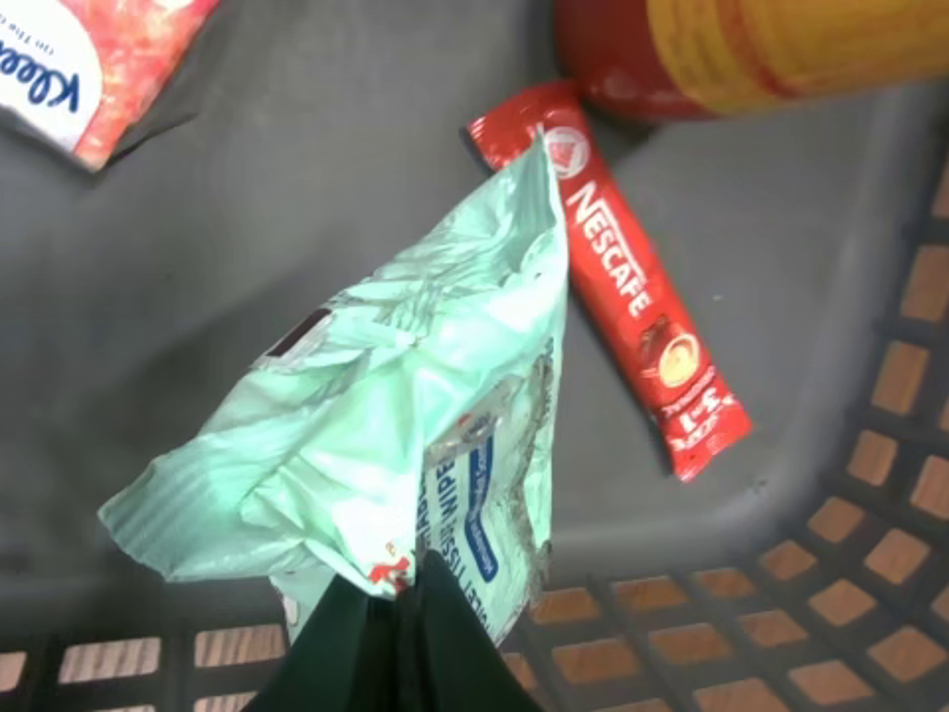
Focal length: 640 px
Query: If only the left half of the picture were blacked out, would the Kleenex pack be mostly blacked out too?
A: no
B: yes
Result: B
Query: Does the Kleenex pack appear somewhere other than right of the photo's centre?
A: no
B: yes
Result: B
